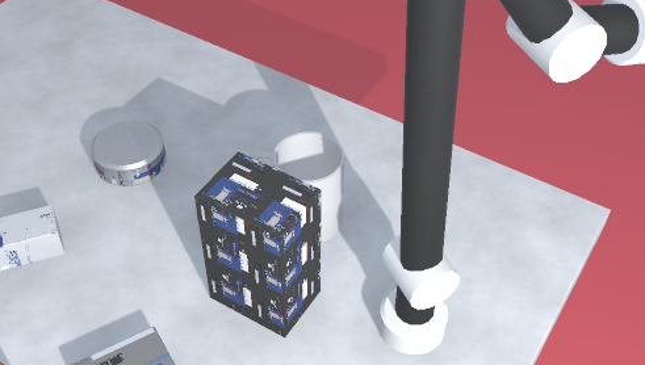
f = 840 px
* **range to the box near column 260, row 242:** 765 millimeters
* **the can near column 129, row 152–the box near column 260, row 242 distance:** 298 millimeters
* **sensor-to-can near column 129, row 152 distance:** 993 millimeters
